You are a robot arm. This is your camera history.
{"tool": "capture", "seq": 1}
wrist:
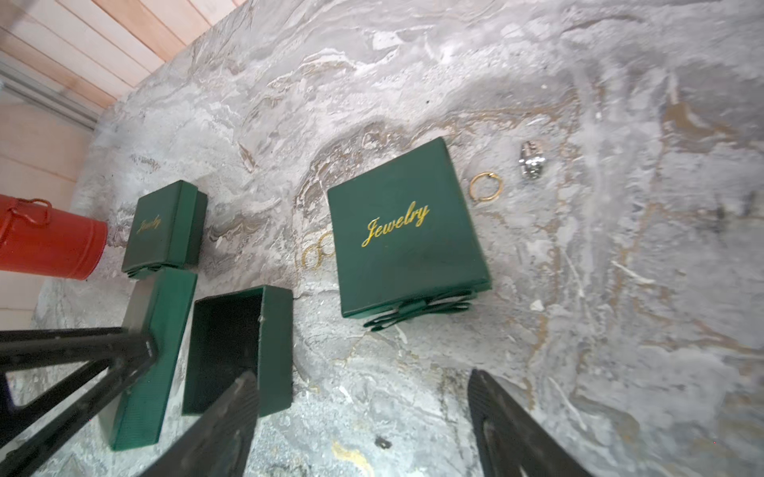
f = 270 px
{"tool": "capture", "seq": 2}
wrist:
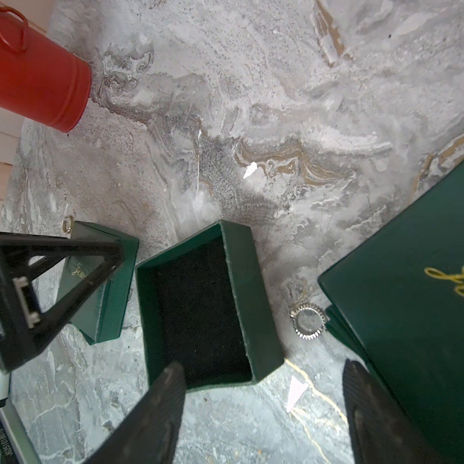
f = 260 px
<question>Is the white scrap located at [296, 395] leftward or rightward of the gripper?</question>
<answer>right</answer>
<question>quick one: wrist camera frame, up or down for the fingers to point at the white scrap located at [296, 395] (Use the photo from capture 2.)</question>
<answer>down</answer>
